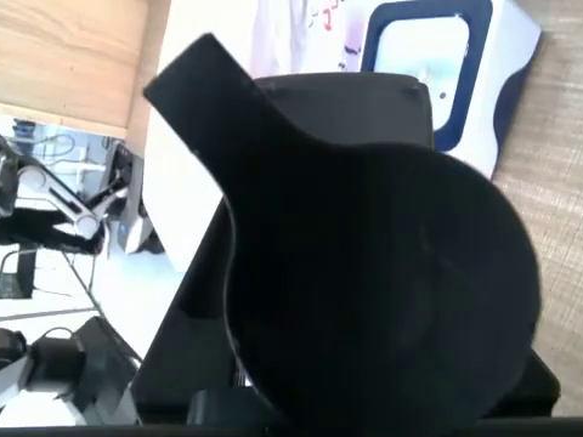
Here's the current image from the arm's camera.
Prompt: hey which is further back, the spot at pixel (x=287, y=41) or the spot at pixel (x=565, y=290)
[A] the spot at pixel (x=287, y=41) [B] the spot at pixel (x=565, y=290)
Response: A

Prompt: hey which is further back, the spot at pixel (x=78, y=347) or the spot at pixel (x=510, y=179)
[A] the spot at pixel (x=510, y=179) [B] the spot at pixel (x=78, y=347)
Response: B

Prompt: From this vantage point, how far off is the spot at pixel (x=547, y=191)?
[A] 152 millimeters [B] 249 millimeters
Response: B

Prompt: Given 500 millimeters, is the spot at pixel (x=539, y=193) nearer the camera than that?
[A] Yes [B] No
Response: A

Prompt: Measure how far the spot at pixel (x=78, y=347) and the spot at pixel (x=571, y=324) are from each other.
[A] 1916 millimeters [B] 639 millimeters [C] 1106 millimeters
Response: B

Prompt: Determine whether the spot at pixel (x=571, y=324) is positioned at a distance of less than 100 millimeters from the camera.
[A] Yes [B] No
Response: B

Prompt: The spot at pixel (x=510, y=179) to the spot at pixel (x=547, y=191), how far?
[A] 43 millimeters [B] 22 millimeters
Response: B

